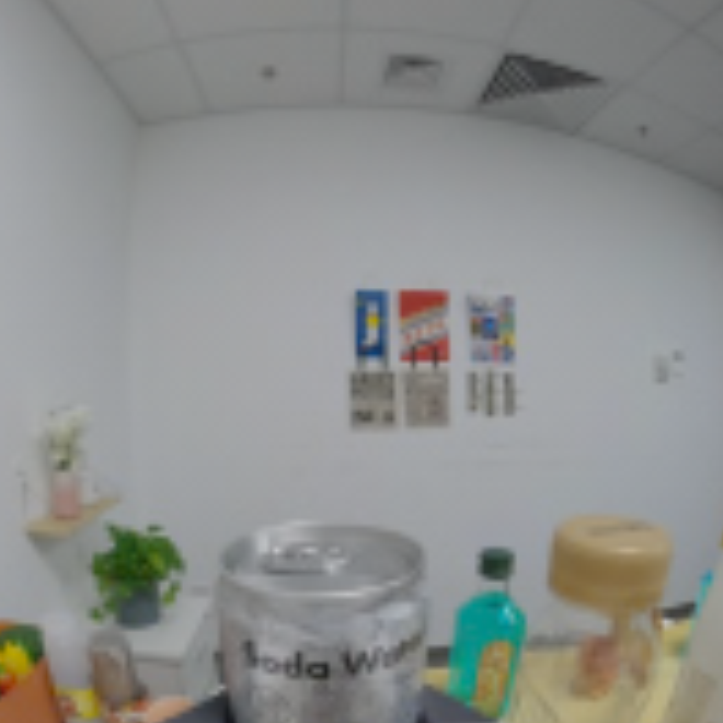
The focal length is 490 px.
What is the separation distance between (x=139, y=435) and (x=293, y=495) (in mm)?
701

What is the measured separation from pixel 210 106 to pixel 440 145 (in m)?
1.029

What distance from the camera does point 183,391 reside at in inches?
73.45

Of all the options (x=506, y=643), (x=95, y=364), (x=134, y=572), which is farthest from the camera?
(x=95, y=364)

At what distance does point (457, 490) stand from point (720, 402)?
1.652m

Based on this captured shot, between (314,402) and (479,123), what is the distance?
5.042 feet

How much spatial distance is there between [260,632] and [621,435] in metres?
2.307

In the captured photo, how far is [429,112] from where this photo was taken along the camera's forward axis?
2.021 meters

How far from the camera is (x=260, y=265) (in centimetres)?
191.8

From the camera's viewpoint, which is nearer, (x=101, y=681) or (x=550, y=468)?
(x=101, y=681)

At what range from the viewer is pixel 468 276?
77.97 inches

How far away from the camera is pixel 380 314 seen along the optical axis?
6.368ft

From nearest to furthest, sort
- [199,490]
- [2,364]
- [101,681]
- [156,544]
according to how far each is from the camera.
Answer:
[101,681]
[2,364]
[156,544]
[199,490]

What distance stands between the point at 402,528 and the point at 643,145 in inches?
92.35

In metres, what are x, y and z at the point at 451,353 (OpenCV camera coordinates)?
(0.371, -0.042, 1.954)

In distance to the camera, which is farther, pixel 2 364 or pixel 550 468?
pixel 550 468

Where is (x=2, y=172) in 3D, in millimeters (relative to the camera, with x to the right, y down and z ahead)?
(-900, -567, 918)

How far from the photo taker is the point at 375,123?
1.995 m

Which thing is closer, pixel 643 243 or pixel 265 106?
pixel 265 106

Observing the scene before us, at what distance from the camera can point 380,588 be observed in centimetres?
8.5

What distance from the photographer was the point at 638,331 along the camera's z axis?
204.4cm

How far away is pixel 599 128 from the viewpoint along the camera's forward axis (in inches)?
77.41

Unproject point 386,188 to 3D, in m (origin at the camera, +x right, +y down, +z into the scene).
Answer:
(0.118, -0.753, 1.978)
